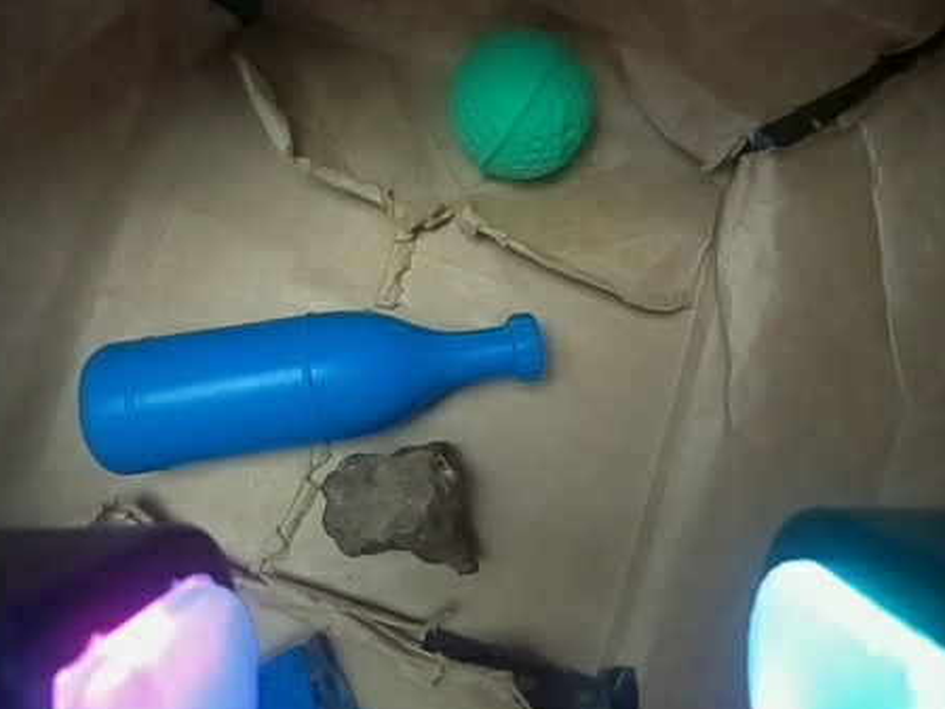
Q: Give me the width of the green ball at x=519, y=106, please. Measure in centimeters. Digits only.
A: 3.7
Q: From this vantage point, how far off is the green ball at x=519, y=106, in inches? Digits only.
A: 6.9
